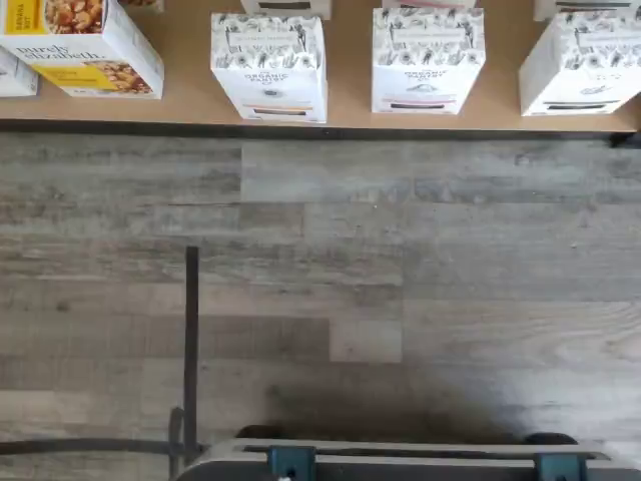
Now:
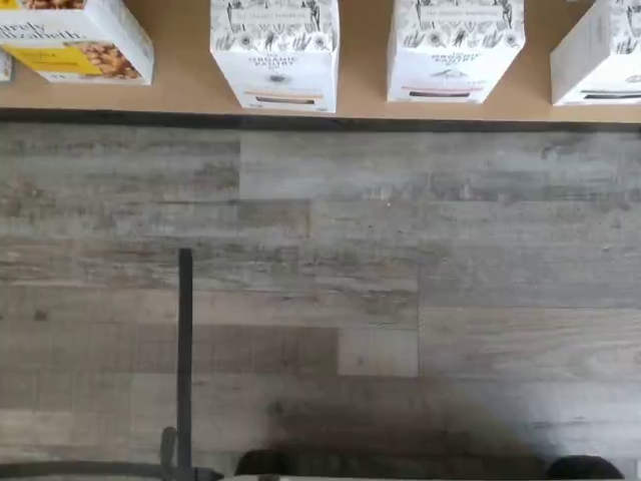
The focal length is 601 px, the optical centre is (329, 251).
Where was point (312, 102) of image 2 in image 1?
[304, 114]
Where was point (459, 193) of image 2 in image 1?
[439, 196]
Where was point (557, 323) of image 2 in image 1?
[529, 314]
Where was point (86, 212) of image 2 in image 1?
[103, 214]
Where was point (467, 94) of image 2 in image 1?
[441, 106]
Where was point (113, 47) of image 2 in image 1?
[127, 66]
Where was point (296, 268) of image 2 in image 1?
[292, 264]
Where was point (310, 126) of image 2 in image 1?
[305, 136]
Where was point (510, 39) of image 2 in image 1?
[472, 57]
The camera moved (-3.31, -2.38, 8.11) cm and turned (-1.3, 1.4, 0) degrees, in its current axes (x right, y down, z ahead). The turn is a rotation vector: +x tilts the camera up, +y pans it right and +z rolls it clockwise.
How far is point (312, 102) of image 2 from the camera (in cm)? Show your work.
Same point in image 1: (304, 114)
Lens distortion: small
With the camera's turn undone = (304, 114) rotated by (1.3, -1.4, 0) degrees = (289, 99)
Disparity in x = 289 − 312 = -23 px
Pixels from centre = 289 − 329 = -40 px
Depth = (focal length × move right − pixels from centre × move ahead) / disparity = (601 × (-3.31) − (-40) × 8.11) / (-23) = (-1989.31 − (-324.4)) / (-23) = -1664.91 / (-23) = 72.4 cm
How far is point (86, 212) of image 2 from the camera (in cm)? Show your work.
Same point in image 1: (103, 214)
Lens distortion: small
With the camera's turn undone = (103, 214) rotated by (1.3, -1.4, 0) degrees = (86, 200)
Disparity in y = 200 − 212 = -12 px
Pixels from centre = 200 − 251 = -51 px
Depth = (focal length × move down − pixels from centre × move ahead) / disparity = (601 × (-2.38) − (-51) × 8.11) / (-12) = (-1430.38 − (-413.61)) / (-12) = -1016.77 / (-12) = 84.7 cm
